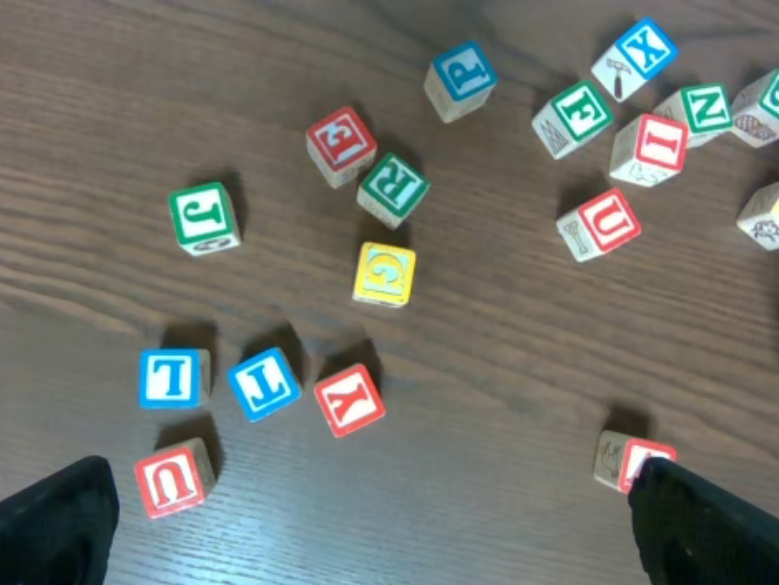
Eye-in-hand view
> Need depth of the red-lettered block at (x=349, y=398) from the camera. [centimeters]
The depth is 28.6 centimeters.
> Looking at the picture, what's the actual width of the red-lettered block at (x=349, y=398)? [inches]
About 1.1 inches across.
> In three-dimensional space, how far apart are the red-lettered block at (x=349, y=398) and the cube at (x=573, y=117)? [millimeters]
About 205 millimeters apart.
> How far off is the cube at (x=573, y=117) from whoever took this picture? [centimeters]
Roughly 31.1 centimeters.
